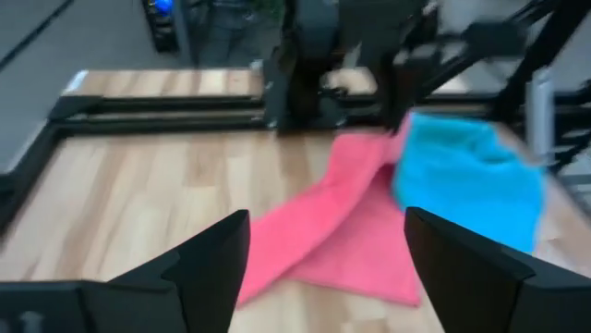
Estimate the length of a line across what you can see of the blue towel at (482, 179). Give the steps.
Real size ≈ 19.8 cm
Endpoints: (402, 152), (543, 200)
Size in the image = √((543 − 402)² + (200 − 152)²) = 149 px
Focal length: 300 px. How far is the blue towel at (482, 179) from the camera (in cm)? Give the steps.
Distance from the camera = focal length × real size ÷ size in the image = 300 × 19.8 ÷ 149 = 39.9 cm
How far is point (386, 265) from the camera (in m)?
0.34
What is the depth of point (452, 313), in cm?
7.9
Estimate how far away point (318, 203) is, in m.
0.36
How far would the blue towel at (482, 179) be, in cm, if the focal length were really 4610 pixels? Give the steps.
Distance from the camera = focal length × real size ÷ size in the image = 4610 × 19.8 ÷ 149 = 612.6 cm
